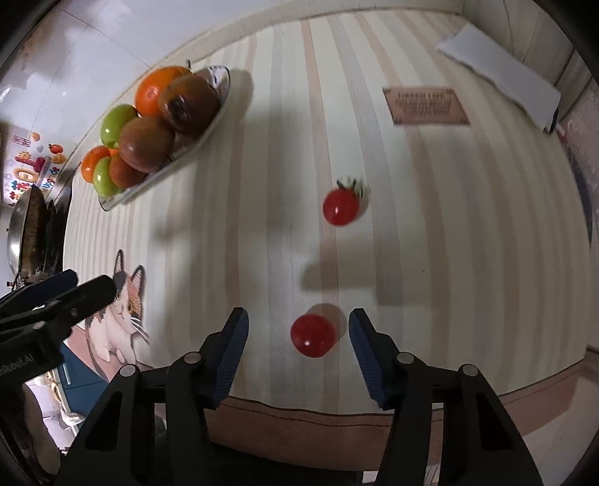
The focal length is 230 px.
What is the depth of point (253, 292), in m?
0.184
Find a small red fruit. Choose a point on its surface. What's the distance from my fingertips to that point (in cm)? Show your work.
Where the fingertips would meet: at (299, 318), depth ≈ 12.9 cm
Small red fruit: at (313, 333), depth ≈ 14.4 cm
Forward = object depth - fingertip depth = 14.4 - 12.9 = 1.5 cm
Right of the fingertips ≈ 0.9 cm
Down from the fingertips ≈ 1.4 cm
Straight-line distance = sqrt(forward^2 + right^2 + down^2) = sqrt(1.5^2 + 0.9^2 + 1.4^2) = 2.2 cm
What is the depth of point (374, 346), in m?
0.083
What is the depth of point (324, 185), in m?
0.175
